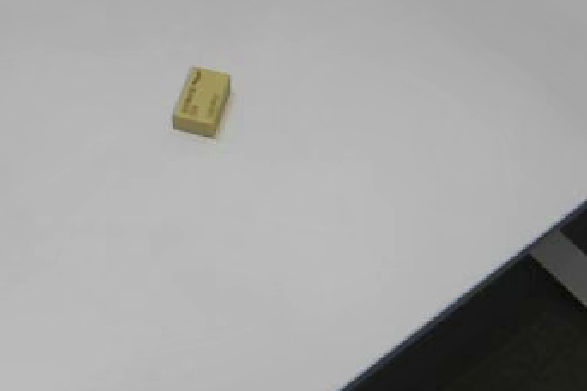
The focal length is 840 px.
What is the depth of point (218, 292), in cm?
36.4
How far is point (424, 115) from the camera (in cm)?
41.3
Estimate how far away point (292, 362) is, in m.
0.349
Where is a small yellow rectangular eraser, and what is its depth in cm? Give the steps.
Position in the image: (206, 91)
Endpoints: (181, 95), (224, 109)
Size in pixels = √((224 − 181)² + (109 − 95)²) = 45 px
Physical size ≈ 2.1 cm
Depth = focal length × physical size ÷ size in pixels = 840 × 2.1 ÷ 45 = 39.2 cm
